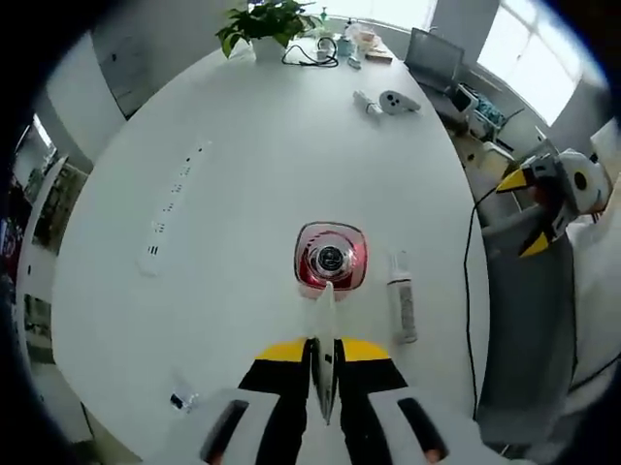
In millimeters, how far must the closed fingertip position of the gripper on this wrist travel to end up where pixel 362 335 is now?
150

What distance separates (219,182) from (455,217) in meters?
0.433

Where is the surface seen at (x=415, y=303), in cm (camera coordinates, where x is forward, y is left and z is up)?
(26.3, -13.6, -8.3)

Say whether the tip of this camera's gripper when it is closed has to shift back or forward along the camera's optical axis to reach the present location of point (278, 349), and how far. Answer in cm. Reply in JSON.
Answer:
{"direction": "back", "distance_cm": 2.8}

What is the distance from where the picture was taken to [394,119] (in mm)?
419

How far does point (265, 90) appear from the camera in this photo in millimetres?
447

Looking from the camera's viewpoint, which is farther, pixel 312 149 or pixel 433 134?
pixel 433 134

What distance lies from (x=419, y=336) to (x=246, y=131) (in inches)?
19.46

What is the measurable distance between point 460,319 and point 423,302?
80 millimetres

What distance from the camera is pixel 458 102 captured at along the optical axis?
1001 mm

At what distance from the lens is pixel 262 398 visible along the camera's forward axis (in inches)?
2.26

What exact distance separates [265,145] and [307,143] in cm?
8.1

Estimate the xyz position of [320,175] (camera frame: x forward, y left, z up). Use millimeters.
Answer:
(331, 0, 117)

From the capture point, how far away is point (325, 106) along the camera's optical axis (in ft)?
1.373

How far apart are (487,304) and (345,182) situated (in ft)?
1.103

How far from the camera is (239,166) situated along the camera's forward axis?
1.090ft

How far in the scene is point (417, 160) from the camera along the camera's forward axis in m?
0.366

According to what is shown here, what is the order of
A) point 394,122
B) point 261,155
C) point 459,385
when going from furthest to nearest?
1. point 394,122
2. point 261,155
3. point 459,385

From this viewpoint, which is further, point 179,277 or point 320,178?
point 320,178

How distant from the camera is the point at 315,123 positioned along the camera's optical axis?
15.23 inches

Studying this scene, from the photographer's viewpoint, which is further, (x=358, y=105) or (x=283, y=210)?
(x=358, y=105)

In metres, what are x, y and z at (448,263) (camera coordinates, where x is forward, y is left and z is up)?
(0.287, -0.209, -0.028)

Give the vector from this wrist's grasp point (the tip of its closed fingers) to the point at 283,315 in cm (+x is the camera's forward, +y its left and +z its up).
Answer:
(12.5, 4.4, -3.9)

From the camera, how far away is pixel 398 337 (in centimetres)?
24.4

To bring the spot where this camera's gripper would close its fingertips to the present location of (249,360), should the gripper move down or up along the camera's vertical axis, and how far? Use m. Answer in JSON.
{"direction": "down", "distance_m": 0.098}

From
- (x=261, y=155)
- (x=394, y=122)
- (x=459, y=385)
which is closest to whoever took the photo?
(x=459, y=385)

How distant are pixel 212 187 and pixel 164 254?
0.142 metres
